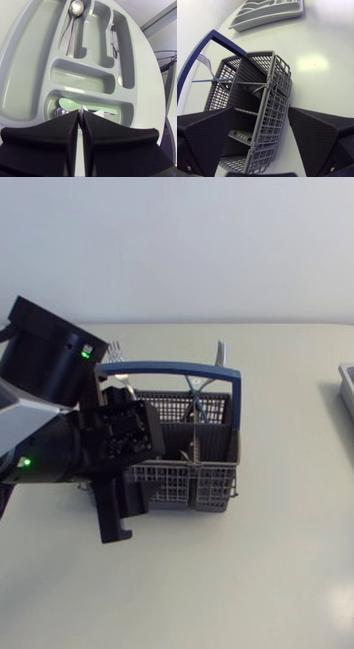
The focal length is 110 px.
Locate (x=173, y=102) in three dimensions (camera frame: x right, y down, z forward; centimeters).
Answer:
(44.0, 7.8, 45.4)

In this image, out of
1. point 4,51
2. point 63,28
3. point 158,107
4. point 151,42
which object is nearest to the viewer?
point 4,51

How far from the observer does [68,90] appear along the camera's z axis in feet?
0.564

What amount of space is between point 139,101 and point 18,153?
1.075ft

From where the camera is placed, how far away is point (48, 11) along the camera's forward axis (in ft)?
0.769

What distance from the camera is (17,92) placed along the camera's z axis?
16.7 centimetres

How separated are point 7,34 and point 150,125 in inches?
18.54

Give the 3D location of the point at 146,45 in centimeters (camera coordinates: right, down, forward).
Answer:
(26.1, -18.5, 42.6)

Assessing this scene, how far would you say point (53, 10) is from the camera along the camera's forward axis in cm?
24.2

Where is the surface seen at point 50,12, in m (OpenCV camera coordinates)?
(-0.099, -0.205, 0.237)

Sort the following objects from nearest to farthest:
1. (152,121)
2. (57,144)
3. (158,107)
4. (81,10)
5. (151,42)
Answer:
1. (57,144)
2. (81,10)
3. (152,121)
4. (158,107)
5. (151,42)

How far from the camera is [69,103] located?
7.57 inches

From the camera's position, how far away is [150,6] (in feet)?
1.615

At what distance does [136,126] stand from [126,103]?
0.100m

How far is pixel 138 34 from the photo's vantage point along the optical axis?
0.422 metres

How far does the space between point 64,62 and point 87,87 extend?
0.231 feet

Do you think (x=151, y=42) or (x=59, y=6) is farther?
(x=151, y=42)

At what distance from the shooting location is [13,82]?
166 mm

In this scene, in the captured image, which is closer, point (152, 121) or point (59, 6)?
point (59, 6)

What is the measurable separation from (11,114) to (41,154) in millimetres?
161

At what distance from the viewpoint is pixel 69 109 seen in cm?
19.0

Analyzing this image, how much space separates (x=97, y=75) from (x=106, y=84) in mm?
29

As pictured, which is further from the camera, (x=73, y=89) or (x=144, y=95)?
(x=144, y=95)
